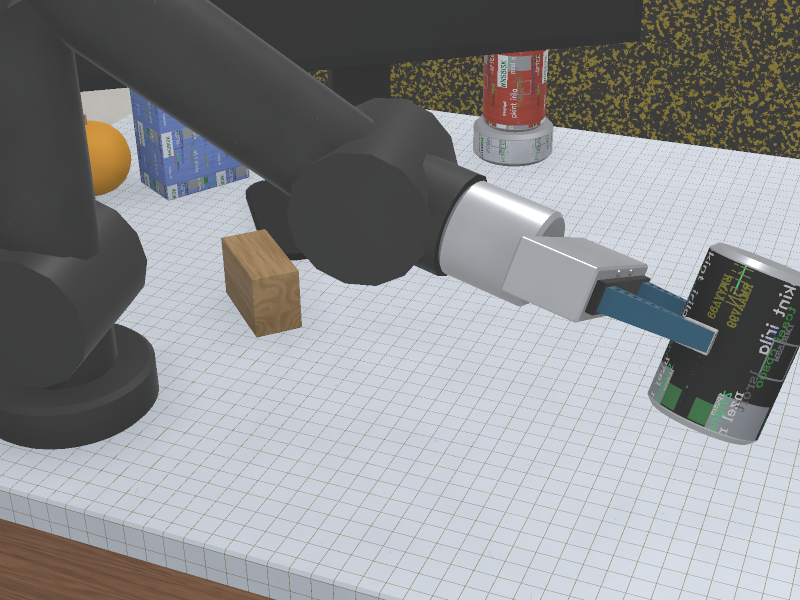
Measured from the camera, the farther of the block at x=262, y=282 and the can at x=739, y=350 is the block.
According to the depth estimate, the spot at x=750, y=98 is 53.9 inches from the camera.
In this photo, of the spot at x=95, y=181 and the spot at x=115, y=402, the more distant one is the spot at x=95, y=181.
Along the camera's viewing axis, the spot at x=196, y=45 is 30.5 inches out.
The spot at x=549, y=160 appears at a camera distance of 51.8 inches.
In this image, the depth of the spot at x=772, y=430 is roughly 34.5 inches.
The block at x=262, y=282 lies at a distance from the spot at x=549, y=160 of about 17.8 inches.
